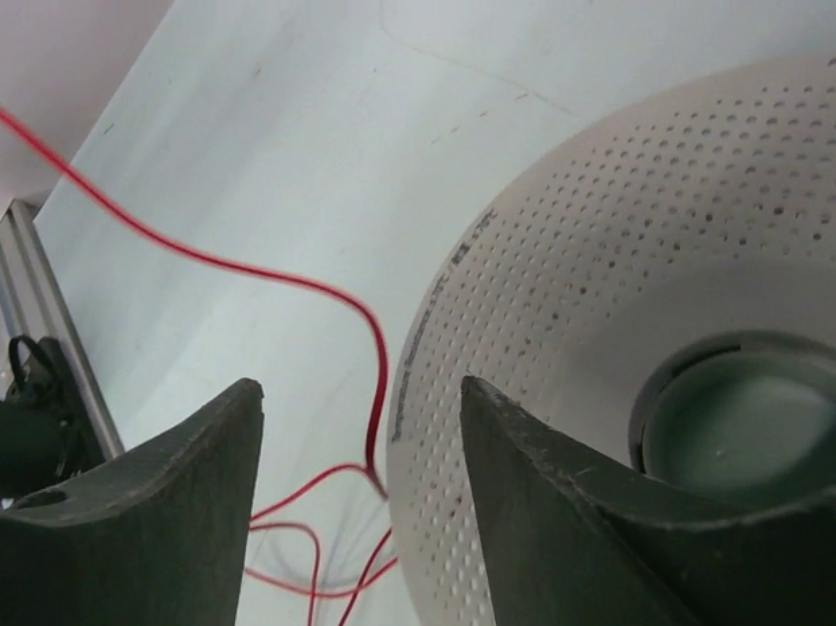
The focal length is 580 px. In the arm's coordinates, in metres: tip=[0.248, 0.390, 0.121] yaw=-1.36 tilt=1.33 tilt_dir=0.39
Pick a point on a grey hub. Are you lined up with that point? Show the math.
Grey hub: at (776, 410)
Spot straight below the gripper: (432, 418)
Error right in the picture ≈ 0.087 m
Error up in the picture ≈ -0.008 m
Picture right, in the arm's axes = (cos(yaw), sin(yaw)) = (cos(-1.36), sin(-1.36)) = (0.209, -0.978)
Picture up, in the arm's axes = (-sin(yaw), cos(yaw)) = (0.978, 0.209)
Move = error right · picture right + error up · picture up = 0.087 · (0.209, -0.978) + (-0.008) · (0.978, 0.209) = (0.010, -0.087) m
Goal = tip + move = (0.248, 0.390) + (0.010, -0.087) = (0.258, 0.303) m
Distance to move = √(0.010² + (-0.087)²) = 0.088 m
Lined up (within 0.02 m)? 0.088 ≥ 0.02, so no
